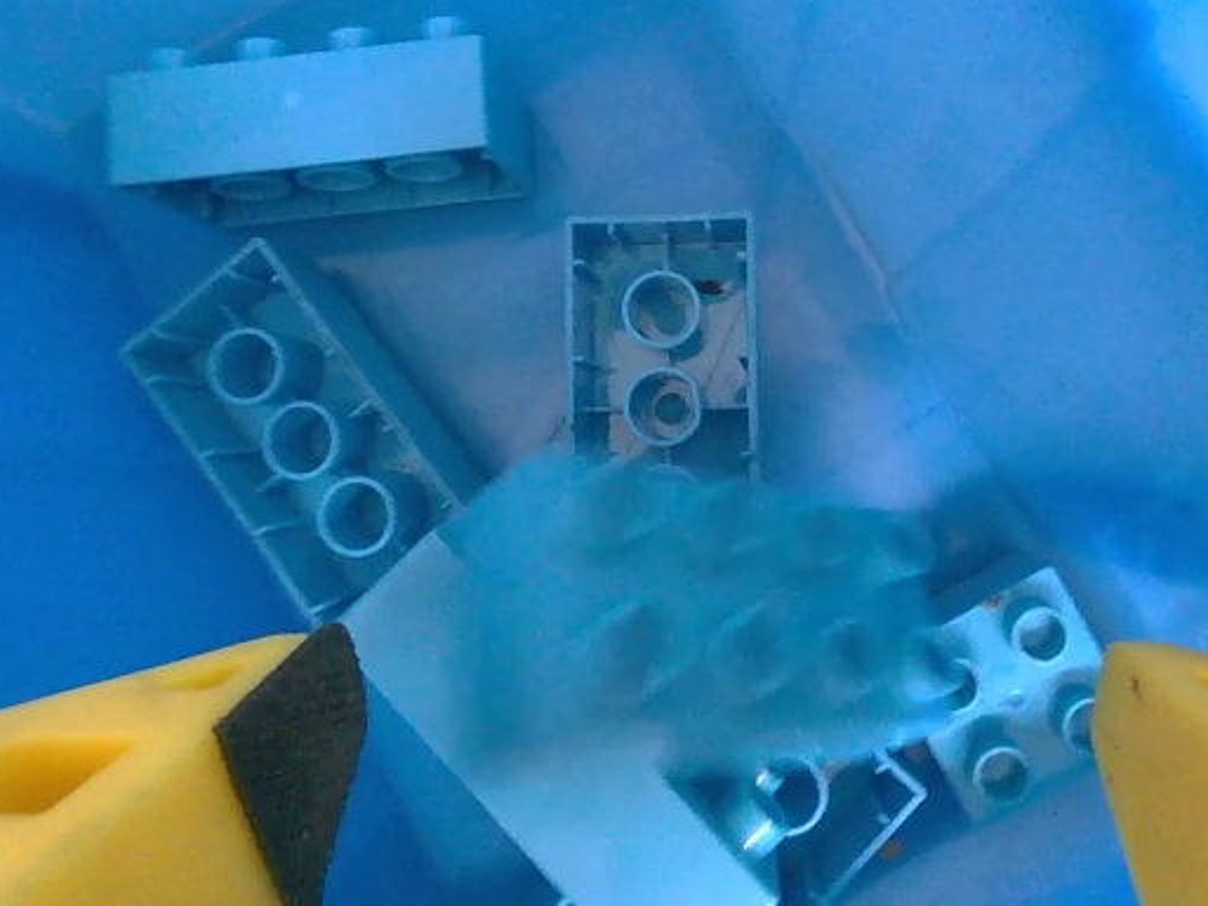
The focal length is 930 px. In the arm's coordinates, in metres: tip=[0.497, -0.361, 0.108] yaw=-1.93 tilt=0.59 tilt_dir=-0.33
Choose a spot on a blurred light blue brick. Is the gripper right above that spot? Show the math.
Blurred light blue brick: pixel (679, 601)
Where the gripper would land: (727, 652)
Error right in the image ~ -0.006 m
Error up in the image ~ 0.006 m
Image right, in the arm's axes = (cos(yaw), sin(yaw)) = (cos(-1.93), sin(-1.93)) = (-0.352, -0.936)
Image up, in the arm's axes = (-sin(yaw), cos(yaw)) = (0.936, -0.352)
Move = error right * image right + error up * image up = -0.006 * (-0.352, -0.936) + 0.006 * (0.936, -0.352) = (0.008, 0.004) m
Target = tip + move = (0.497, -0.361) + (0.008, 0.004) = (0.505, -0.357) m
Distance to move = sqrt(0.008**2 + 0.004**2) = 0.009 m
Lined up (within 0.02 m)? 0.009 < 0.02, so yes
